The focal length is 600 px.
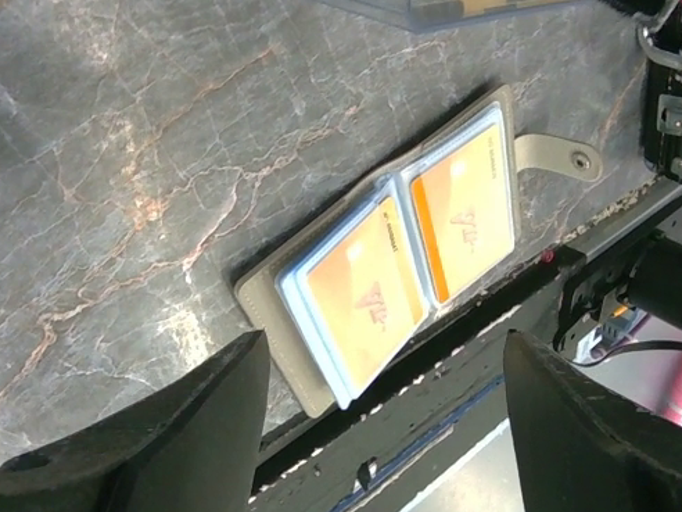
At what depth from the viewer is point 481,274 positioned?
326 mm

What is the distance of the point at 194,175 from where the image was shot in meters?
0.208

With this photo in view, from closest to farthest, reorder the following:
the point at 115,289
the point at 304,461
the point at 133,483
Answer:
the point at 133,483
the point at 115,289
the point at 304,461

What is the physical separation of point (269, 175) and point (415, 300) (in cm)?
11.0

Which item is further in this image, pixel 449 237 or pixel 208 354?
pixel 449 237

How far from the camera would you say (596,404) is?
90mm

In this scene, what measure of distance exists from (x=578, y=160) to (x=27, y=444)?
0.272 m

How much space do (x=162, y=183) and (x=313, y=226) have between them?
64 mm

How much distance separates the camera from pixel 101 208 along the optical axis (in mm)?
193

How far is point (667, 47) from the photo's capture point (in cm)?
33.5

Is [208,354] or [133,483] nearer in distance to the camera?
[133,483]

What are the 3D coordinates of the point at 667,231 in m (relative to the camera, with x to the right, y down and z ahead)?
(0.282, -0.022, 0.494)

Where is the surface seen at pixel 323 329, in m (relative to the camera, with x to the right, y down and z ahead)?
(-0.007, 0.031, 0.256)

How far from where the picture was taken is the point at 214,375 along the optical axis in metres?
0.110

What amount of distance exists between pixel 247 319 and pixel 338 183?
0.067 meters

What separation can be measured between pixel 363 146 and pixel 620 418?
0.592 ft

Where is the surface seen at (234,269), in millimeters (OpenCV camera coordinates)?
(-40, 5, 236)

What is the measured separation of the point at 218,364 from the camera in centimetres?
11.7

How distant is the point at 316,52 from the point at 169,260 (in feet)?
0.294

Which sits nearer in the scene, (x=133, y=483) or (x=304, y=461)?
(x=133, y=483)

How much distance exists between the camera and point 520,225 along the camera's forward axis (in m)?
0.340

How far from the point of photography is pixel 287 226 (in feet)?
0.796

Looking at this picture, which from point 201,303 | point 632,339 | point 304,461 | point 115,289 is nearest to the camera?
point 115,289
